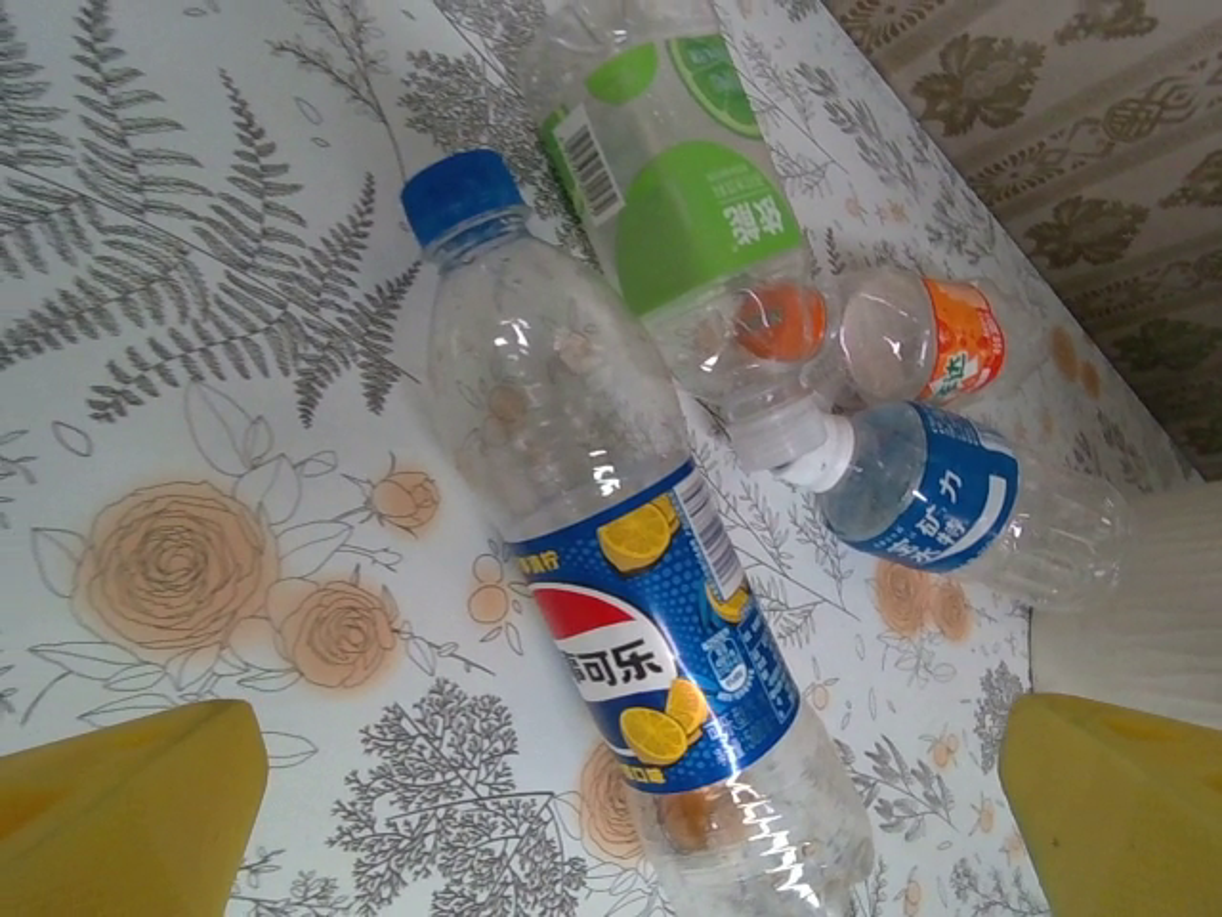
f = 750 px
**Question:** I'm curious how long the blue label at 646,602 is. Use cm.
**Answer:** 8 cm

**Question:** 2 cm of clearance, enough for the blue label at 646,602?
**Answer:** nope

